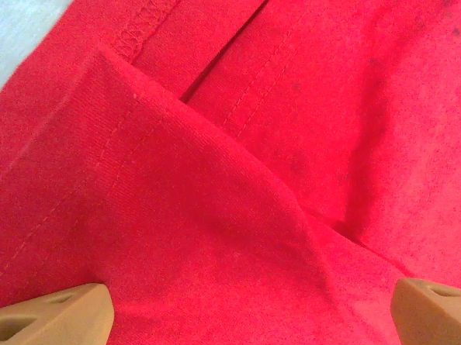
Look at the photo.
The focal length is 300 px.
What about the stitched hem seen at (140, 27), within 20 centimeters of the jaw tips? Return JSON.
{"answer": true}
